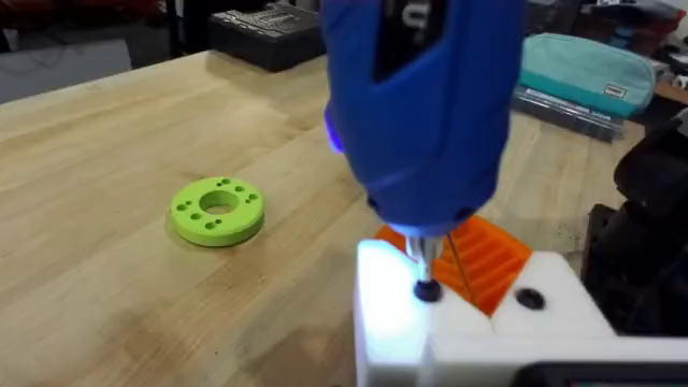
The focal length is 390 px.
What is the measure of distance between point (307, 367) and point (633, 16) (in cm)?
190.0

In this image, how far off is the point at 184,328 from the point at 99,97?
0.413m

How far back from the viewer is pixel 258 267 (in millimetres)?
358

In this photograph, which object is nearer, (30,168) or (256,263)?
(256,263)

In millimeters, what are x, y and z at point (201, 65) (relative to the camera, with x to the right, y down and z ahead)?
(-245, -233, 690)

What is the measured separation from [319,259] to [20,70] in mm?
1375

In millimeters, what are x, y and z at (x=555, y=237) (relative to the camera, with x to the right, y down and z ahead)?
(251, 46, 458)

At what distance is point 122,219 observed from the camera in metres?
0.379

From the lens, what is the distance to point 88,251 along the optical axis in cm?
34.5

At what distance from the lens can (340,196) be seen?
0.459 metres

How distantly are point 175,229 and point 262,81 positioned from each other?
37.5cm

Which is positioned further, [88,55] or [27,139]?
[88,55]

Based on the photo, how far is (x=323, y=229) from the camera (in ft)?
1.347

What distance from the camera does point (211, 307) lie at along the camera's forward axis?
31.8 cm

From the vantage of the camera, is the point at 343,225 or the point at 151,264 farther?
the point at 343,225

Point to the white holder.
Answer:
[472, 321]

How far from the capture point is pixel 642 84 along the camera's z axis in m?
0.656

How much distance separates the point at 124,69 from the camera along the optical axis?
141.9 cm
